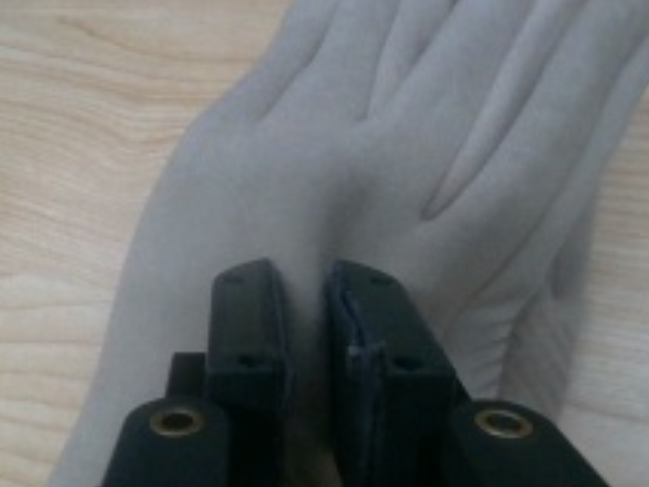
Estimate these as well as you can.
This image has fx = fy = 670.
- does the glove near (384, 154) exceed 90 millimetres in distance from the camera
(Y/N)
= Y.
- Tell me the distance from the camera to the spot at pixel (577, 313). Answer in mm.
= 146
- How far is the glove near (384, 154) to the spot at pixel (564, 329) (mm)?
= 54
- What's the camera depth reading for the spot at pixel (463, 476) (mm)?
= 66
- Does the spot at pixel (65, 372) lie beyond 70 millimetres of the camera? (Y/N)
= Y.
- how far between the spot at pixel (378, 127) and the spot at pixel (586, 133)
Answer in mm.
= 35
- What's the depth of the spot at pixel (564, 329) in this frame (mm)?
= 137
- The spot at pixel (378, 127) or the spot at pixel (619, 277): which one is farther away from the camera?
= spot at pixel (619, 277)
